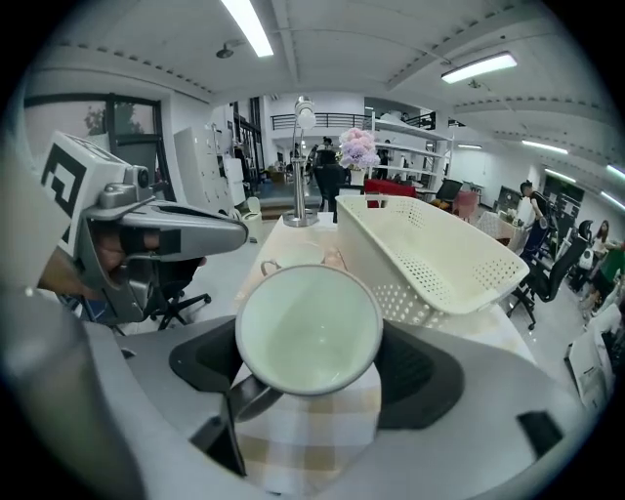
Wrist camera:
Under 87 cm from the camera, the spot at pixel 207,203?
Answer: No
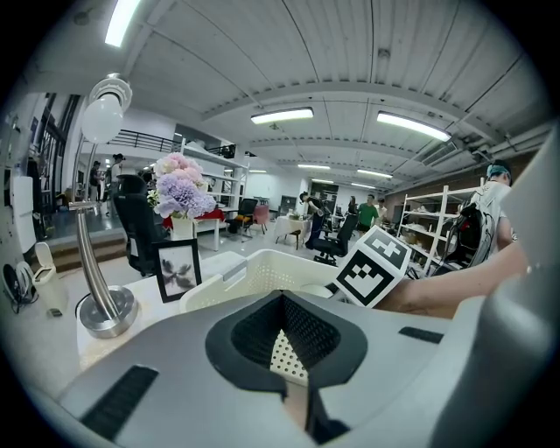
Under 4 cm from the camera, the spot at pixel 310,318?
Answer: No
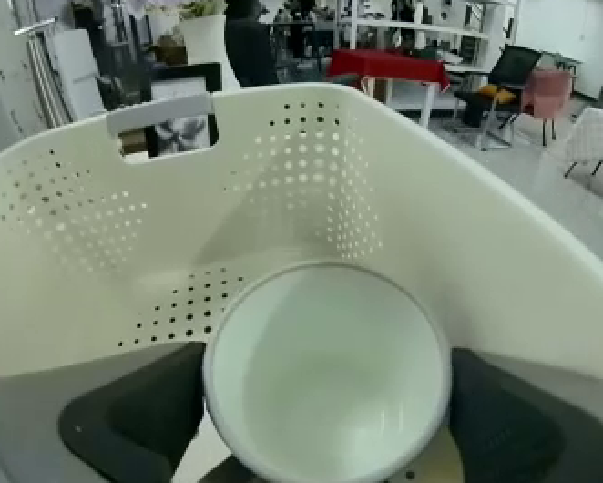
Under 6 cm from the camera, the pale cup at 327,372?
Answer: No
